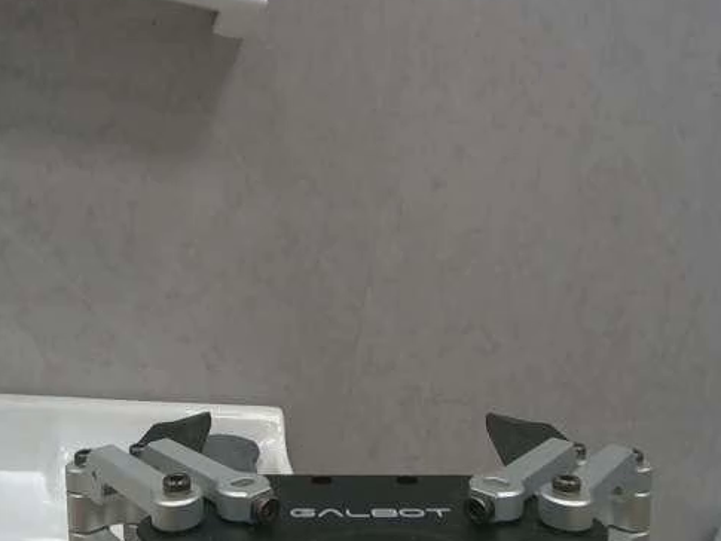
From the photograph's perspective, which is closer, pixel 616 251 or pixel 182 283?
pixel 182 283

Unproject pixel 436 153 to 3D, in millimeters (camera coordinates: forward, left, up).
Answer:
(628, -79, 124)

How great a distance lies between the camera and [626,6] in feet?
2.19

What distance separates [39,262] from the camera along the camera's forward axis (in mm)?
519

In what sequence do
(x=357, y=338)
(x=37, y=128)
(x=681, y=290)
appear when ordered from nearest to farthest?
1. (x=37, y=128)
2. (x=357, y=338)
3. (x=681, y=290)

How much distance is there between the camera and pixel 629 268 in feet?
2.43

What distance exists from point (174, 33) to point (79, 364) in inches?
12.96

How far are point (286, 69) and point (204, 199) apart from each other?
149 mm

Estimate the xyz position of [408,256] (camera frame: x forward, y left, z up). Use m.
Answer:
(0.642, -0.051, 0.015)

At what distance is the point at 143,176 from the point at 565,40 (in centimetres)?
47.0

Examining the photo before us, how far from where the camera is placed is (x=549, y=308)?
716mm

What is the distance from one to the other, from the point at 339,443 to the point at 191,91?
16.24 inches

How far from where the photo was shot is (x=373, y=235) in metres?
0.62

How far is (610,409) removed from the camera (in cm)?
78.0

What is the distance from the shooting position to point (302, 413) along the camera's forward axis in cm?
64.0

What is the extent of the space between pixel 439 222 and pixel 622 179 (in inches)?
9.47

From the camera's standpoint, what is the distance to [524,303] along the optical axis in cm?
70.3

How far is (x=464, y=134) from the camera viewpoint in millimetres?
634

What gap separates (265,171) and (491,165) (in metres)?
0.25

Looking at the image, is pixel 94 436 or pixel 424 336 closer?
pixel 94 436

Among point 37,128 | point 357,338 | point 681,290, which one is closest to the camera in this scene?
point 37,128

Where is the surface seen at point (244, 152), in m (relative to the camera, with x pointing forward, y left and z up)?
(0.562, 0.114, 0.115)
